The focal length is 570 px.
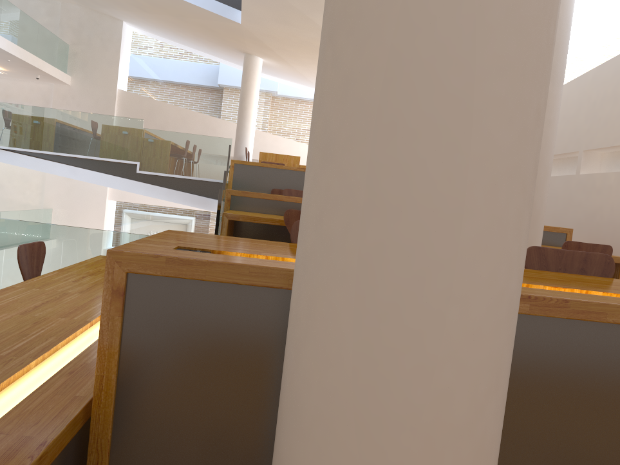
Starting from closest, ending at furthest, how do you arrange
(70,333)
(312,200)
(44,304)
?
(312,200)
(70,333)
(44,304)

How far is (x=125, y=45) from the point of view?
576 inches

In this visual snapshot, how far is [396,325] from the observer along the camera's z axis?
908mm

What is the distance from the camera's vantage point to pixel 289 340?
3.51 ft

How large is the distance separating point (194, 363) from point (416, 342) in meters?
0.64

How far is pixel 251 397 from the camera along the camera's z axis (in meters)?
1.37

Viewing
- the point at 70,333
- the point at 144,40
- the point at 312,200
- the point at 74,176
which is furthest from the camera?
the point at 144,40

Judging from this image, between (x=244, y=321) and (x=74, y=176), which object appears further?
(x=74, y=176)

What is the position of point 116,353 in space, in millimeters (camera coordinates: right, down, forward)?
(-450, 283, 1327)

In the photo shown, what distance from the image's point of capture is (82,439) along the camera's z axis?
1397 mm

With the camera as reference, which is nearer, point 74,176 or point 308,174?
point 308,174

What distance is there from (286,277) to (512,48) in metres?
0.70

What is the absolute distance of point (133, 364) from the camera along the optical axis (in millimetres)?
1342

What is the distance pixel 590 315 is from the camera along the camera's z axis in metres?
1.39

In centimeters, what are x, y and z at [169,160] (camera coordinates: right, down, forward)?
(-254, -131, 1027)

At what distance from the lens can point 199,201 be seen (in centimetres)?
1037

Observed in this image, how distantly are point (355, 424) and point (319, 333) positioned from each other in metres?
0.16

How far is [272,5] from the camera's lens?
8.48 meters

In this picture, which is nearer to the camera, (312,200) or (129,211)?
(312,200)

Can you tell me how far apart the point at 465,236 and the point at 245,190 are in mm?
7081

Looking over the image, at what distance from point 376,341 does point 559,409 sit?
2.49ft

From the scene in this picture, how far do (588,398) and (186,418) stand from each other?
38.7 inches

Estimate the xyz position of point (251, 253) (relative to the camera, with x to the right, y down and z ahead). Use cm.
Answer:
(-16, 6, 158)
